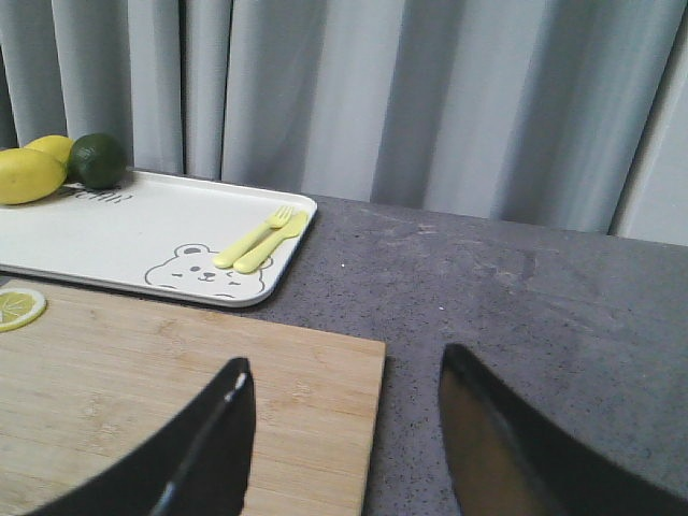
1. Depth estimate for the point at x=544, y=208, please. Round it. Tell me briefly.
Roughly 74 cm from the viewpoint.
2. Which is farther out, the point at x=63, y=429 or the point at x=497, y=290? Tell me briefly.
The point at x=497, y=290, by depth.
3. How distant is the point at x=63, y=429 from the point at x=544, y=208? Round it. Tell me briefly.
Roughly 63 cm.
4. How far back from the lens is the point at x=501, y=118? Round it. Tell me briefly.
Around 69 cm.
